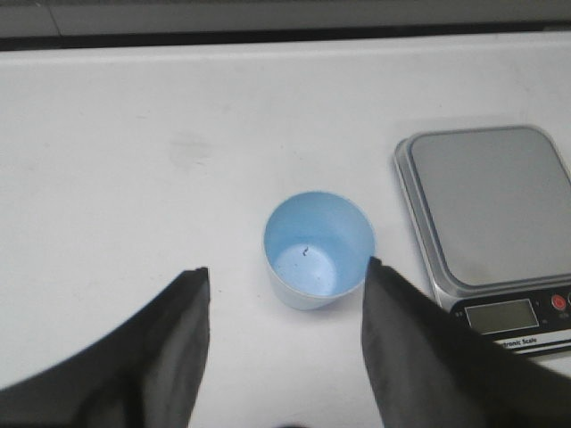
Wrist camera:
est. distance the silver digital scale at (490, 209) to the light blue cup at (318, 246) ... 5.6in
